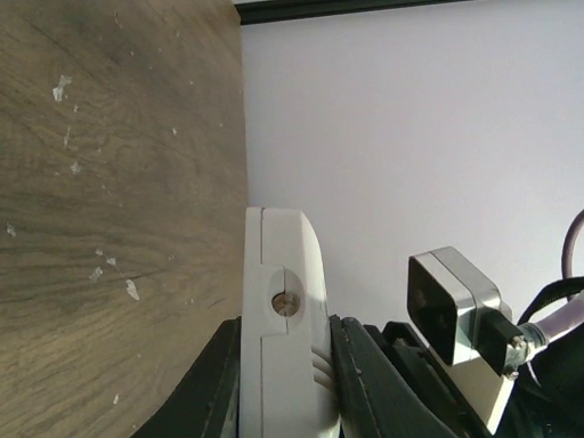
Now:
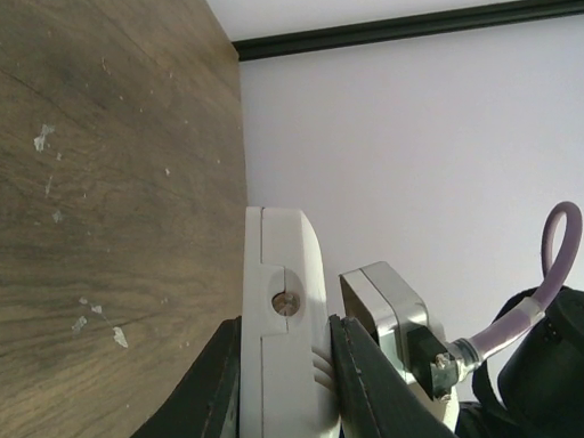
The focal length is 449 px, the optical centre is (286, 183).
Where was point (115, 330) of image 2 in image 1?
[128, 282]
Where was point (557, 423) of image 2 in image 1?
moved
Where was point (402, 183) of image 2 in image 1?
[400, 152]
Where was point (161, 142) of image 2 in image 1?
[168, 101]
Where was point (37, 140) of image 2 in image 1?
[55, 91]
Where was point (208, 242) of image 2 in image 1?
[210, 204]
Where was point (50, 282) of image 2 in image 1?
[69, 232]
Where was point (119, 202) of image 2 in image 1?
[130, 158]
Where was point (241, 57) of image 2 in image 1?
[243, 21]
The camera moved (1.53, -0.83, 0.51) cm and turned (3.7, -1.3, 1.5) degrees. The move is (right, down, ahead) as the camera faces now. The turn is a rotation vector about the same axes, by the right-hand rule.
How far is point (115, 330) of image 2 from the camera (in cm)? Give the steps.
In image 1: (128, 282)
Lens distortion: small
Without the rotation = (128, 282) rotated by (-3.7, 1.3, -1.5) degrees = (140, 316)
Shift in x = 140 - 115 = 25 px
Pixels from centre = 140 - 286 = -146 px
Depth = (focal length × move right - pixels from centre × move ahead) / shift = (449 × 1.53 - (-146) × 0.51) / 25 = (686.97 - (-74.46)) / 25 = 761.43 / 25 = 30.5 cm
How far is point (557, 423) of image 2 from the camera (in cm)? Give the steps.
In image 1: it moved, so can't triangulate
Estimated depth ≈ 20.0 cm
